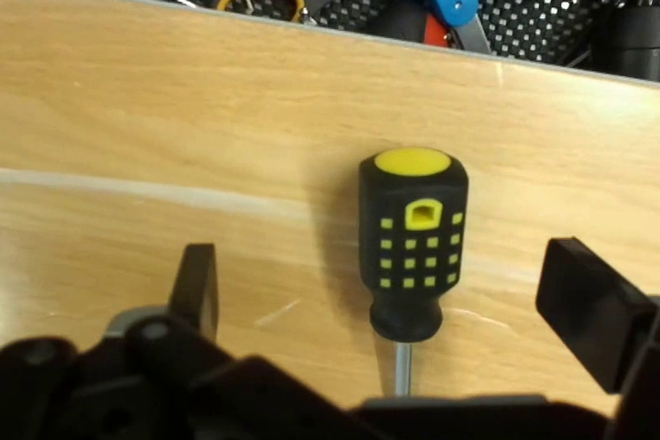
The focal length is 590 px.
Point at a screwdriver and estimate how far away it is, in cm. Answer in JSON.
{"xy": [412, 181], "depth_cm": 19.2}
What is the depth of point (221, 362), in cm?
9.9
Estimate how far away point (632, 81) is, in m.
0.218
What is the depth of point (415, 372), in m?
0.250
